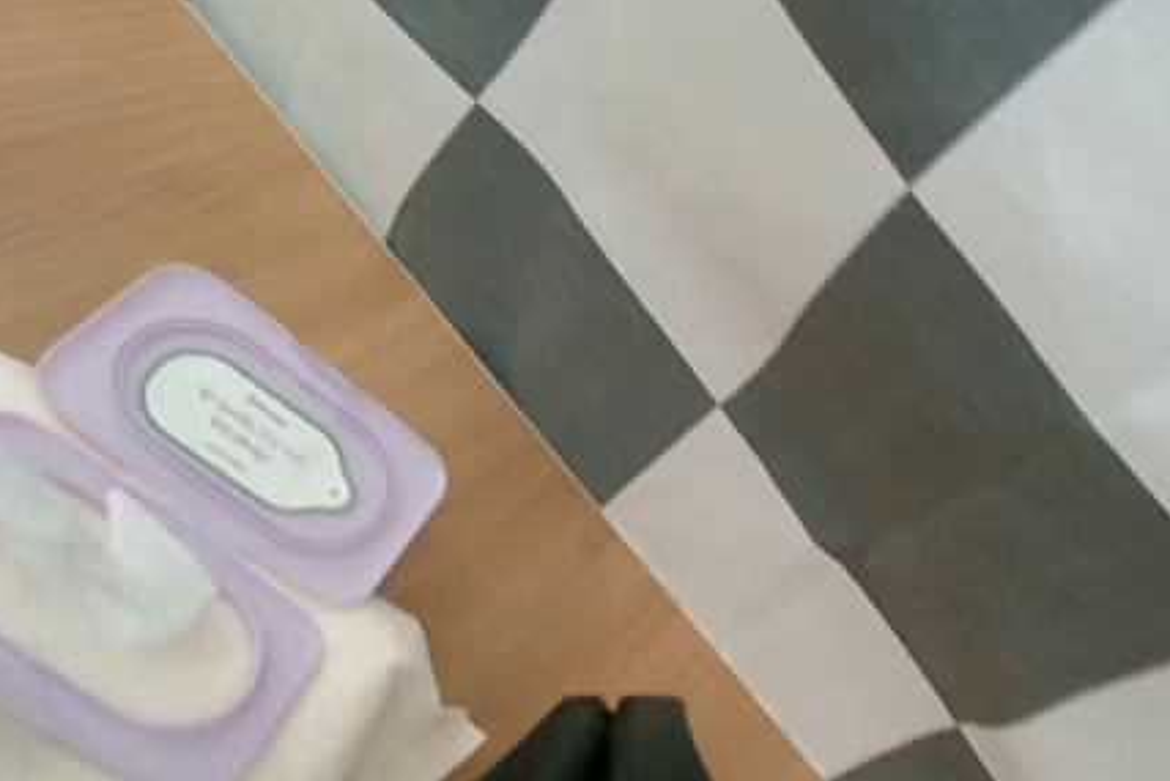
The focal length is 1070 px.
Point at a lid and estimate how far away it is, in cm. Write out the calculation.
Pixel: (184, 385)
Opposite edges: (96, 316), (399, 555)
Size in the image = √((399 − 96)² + (555 − 316)²) = 386 px
Physical size ≈ 11.1 cm
Distance = focal length × physical size / size in the image = 1070 × 11.1 / 386 = 30.8 cm
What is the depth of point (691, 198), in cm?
37.4
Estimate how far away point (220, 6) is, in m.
0.468
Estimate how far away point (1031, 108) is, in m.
0.265
